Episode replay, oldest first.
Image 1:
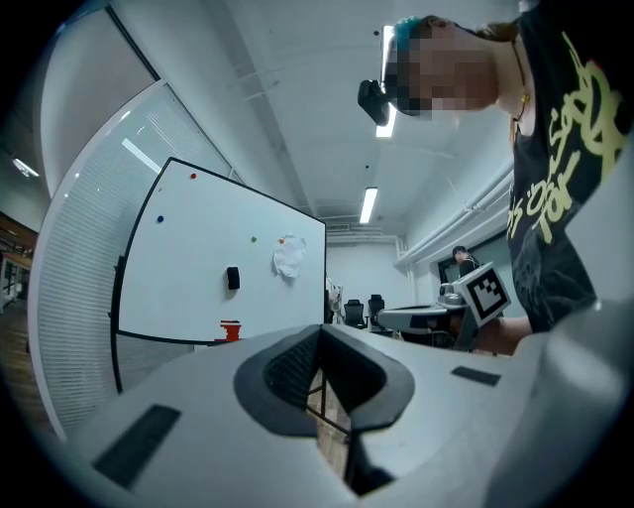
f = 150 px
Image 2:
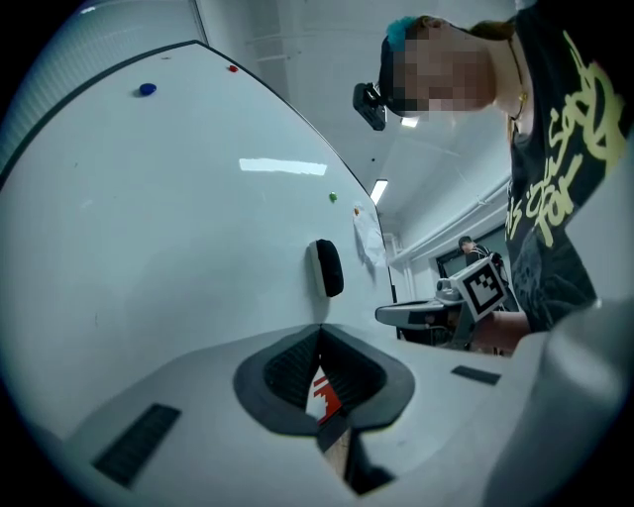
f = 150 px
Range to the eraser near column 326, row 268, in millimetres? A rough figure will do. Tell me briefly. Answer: 282 mm from the camera.
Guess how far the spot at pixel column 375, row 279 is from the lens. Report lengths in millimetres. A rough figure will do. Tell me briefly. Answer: Depth: 595 mm.
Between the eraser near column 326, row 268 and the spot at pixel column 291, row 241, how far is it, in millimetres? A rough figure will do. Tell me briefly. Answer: approx 86 mm
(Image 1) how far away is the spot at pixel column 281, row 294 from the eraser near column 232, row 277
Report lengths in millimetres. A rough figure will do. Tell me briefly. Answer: I get 312 mm.
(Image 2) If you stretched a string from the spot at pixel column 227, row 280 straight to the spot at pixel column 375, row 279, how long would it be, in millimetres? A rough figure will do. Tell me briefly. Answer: About 557 mm apart.
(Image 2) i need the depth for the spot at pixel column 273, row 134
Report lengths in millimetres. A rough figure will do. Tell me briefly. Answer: Close to 312 mm.
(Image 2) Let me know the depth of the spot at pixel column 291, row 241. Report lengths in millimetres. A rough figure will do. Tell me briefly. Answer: 274 mm or so.
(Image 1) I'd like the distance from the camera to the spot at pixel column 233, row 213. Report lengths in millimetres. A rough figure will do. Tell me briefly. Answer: 790 mm from the camera.
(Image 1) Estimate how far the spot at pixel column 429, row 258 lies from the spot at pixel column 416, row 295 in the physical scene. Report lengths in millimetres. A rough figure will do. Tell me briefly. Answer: About 929 mm apart.
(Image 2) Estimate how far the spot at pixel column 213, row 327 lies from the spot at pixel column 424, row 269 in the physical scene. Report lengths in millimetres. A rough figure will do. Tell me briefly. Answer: About 3866 mm apart.
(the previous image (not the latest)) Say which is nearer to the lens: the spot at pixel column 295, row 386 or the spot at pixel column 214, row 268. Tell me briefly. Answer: The spot at pixel column 295, row 386, it seems.
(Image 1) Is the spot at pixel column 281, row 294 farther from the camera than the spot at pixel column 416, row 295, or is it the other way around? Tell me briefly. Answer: I'd go with the spot at pixel column 416, row 295.
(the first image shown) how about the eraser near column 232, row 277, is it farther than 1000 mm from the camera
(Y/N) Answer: N
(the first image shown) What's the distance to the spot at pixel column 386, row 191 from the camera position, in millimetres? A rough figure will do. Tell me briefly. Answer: It's 3236 mm away.
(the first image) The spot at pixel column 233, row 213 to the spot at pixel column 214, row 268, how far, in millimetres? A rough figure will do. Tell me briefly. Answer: It's about 340 mm.
